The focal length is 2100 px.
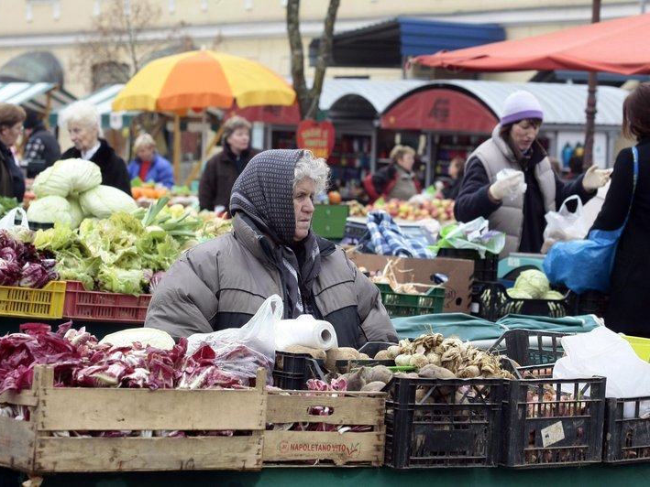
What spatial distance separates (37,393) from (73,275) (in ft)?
17.4

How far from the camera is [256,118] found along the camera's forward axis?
128ft

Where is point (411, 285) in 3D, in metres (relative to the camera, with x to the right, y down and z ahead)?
(0.49, 0.24, 11.95)

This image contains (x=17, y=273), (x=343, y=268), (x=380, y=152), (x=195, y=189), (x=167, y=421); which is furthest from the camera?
(x=380, y=152)

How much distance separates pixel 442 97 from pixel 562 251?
21382 millimetres

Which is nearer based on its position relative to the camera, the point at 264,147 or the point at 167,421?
the point at 167,421

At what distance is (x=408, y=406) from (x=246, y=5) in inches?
1925

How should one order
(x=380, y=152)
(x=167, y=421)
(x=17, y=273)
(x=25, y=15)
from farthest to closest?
(x=25, y=15) → (x=380, y=152) → (x=17, y=273) → (x=167, y=421)

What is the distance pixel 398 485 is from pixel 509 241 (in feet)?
22.6

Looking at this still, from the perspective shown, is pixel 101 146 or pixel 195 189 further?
pixel 195 189

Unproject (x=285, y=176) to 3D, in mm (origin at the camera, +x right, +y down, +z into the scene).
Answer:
(-148, -254, 7913)

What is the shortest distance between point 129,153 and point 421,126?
54.8 ft

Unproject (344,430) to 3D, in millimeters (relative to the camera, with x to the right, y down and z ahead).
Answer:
(58, 565, 6342)

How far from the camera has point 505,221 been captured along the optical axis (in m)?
13.1

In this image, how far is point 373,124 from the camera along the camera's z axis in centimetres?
3926

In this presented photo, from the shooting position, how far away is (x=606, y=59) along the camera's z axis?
14280 mm

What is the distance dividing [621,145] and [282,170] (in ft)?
93.1

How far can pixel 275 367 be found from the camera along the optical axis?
6.99 metres

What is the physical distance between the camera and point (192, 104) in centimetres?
2355

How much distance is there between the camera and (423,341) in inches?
283

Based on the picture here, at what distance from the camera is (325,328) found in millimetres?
7185

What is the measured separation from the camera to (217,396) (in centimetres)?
595
